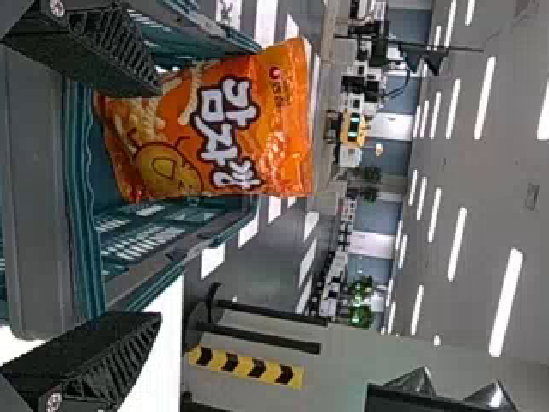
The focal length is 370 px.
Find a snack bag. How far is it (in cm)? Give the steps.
Position in the image: (213, 139)
Endpoints: (114, 166), (306, 115)
Apparent size = sqrt((306 - 114)^2 + (166 - 115)^2) = 199 px
Real size: about 22.1 cm
Depth = focal length * real size / apparent size = 370 * 22.1 / 199 = 41.1 cm
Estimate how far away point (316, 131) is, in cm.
637.8
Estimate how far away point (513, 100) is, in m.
4.580
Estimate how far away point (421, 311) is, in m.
8.170
